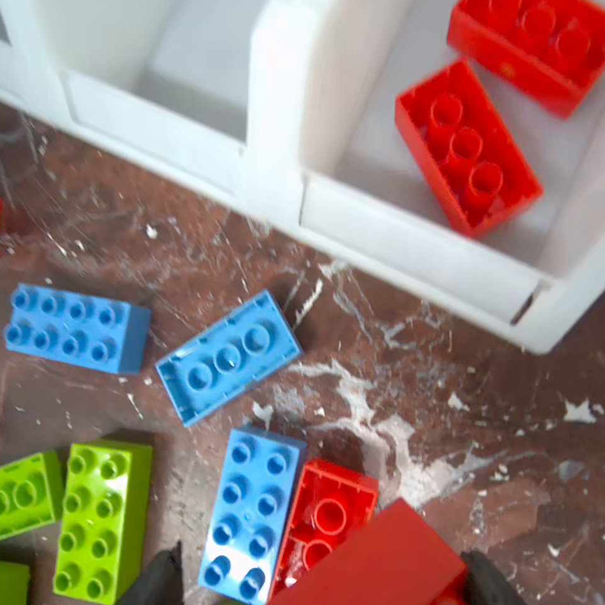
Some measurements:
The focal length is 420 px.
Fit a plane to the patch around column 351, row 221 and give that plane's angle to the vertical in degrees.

48°

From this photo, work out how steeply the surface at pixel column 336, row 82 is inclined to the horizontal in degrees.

89°

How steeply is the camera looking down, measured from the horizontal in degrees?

75°

